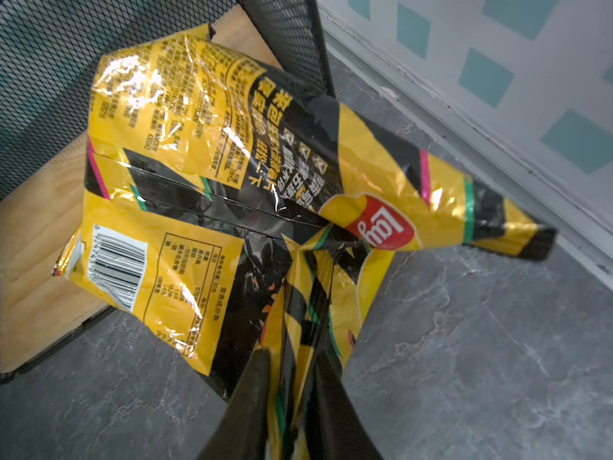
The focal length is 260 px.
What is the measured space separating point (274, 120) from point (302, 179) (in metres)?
0.02

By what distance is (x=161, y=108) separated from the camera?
0.11m

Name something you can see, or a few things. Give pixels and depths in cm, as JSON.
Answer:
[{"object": "wooden shelf", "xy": [41, 259], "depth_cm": 19.9}, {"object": "crumpled yellow-and-black snack packet", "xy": [184, 159], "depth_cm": 11.4}]

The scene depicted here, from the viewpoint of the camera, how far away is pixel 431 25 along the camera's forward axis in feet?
0.55

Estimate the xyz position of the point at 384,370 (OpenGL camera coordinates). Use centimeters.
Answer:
(3.9, -6.6, -13.5)

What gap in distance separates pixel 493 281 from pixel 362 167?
0.11m

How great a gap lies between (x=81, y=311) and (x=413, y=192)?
0.23 m

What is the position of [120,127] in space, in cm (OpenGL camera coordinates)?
(-8.4, 4.3, -11.0)

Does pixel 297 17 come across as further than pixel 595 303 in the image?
No

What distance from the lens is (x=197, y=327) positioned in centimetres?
13.2

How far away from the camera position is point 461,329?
0.13 meters

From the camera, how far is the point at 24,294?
195mm

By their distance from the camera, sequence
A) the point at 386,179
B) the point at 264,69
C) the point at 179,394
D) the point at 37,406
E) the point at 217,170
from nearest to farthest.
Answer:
the point at 386,179, the point at 264,69, the point at 217,170, the point at 179,394, the point at 37,406

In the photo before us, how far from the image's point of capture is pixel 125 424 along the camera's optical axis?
163 millimetres

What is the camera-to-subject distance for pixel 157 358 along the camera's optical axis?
6.58 inches

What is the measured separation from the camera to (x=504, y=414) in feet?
0.40

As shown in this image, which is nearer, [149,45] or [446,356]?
[149,45]

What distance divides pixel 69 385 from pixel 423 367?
0.778 feet
